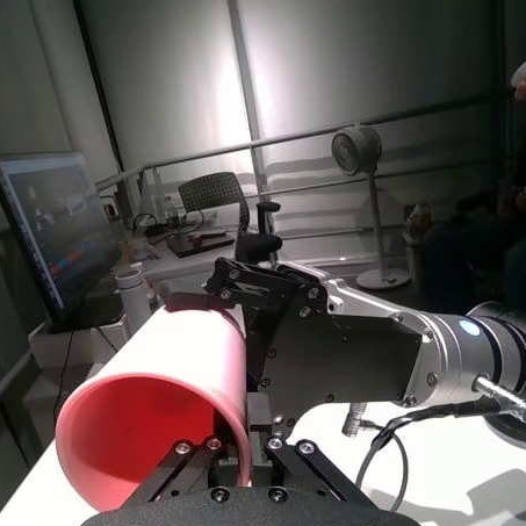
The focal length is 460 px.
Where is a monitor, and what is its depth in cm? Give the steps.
Position in the image: (47, 191)
Opposite edges: (31, 154), (89, 288)
Apparent span = sqrt((89 - 31)^2 + (288 - 154)^2) = 146 px
True span ≈ 35.2 cm
Distance = focal length * true span / apparent span = 460 * 35.2 / 146 = 110.9 cm
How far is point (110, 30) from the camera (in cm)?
289.5
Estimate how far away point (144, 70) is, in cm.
294.6
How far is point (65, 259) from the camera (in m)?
1.082
